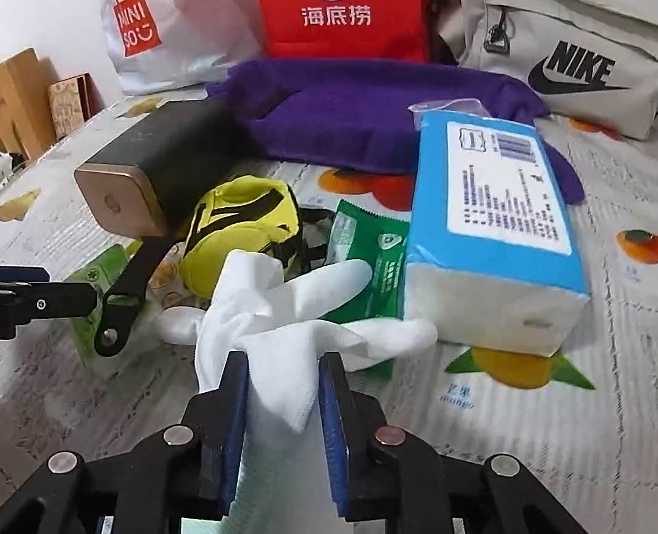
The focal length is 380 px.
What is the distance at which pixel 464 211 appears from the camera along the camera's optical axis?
174 mm

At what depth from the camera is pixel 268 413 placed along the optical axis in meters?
0.105

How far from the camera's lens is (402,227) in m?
0.253

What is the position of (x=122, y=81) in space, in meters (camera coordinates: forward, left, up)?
(0.527, 0.346, 0.324)

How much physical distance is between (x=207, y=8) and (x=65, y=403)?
505 millimetres

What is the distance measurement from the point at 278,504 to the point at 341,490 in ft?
0.176

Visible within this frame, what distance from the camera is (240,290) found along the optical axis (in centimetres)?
14.3

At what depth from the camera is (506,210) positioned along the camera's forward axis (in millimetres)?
173

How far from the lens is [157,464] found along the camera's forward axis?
6.2cm

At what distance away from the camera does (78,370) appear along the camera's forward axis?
0.185 meters

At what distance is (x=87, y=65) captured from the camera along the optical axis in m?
0.693

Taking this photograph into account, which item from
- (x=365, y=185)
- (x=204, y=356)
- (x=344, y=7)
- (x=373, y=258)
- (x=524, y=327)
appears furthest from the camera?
(x=344, y=7)

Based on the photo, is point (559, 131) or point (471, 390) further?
point (559, 131)

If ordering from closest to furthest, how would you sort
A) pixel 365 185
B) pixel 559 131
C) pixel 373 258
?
1. pixel 373 258
2. pixel 365 185
3. pixel 559 131

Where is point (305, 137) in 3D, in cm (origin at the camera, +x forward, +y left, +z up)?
(29.8, 1.8, 10.6)

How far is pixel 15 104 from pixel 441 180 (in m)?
1.085

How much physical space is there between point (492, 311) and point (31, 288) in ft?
0.711

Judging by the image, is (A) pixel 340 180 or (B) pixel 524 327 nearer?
(B) pixel 524 327

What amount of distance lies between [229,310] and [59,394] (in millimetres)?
136

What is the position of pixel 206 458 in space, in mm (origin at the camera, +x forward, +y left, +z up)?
(68, 24, -40)

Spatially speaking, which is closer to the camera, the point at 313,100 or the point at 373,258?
the point at 373,258

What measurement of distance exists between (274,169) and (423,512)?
0.297m

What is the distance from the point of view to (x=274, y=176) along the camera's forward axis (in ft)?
1.016
